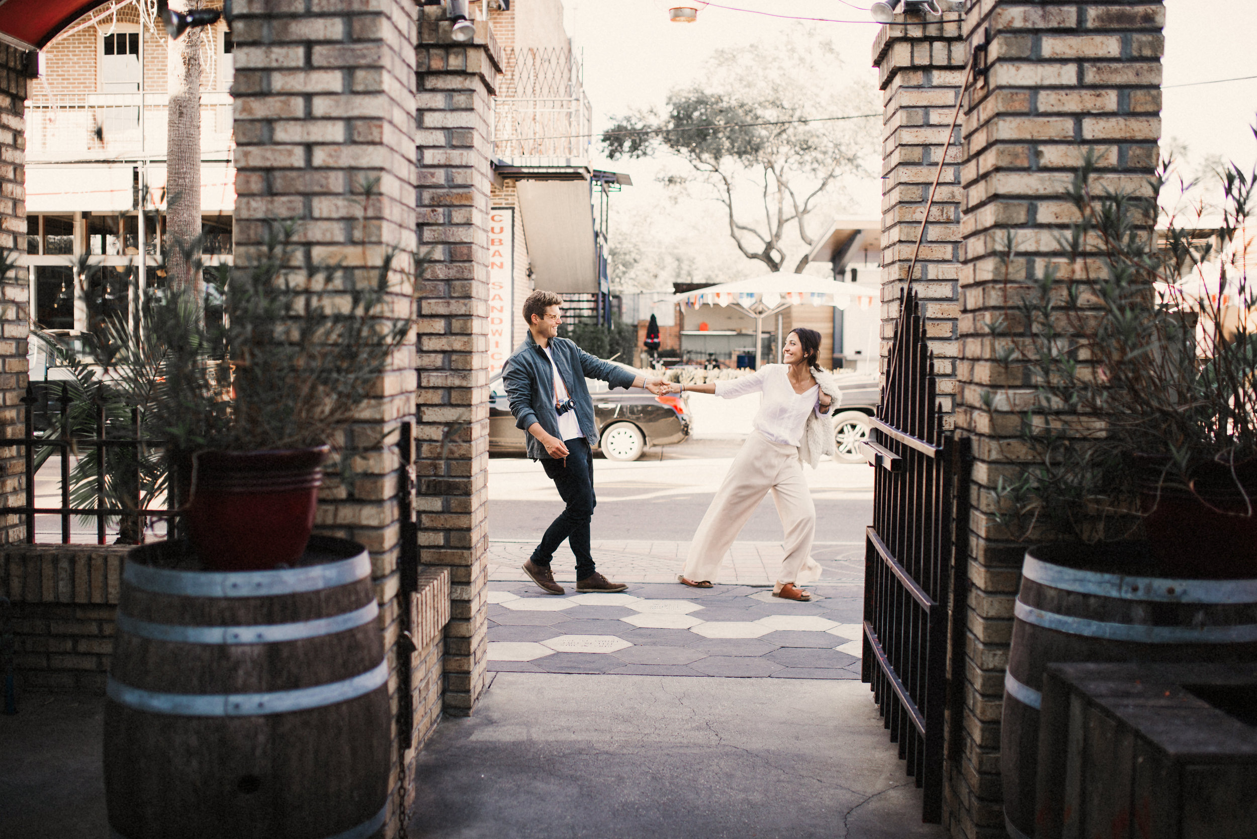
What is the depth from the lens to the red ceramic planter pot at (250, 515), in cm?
228.9
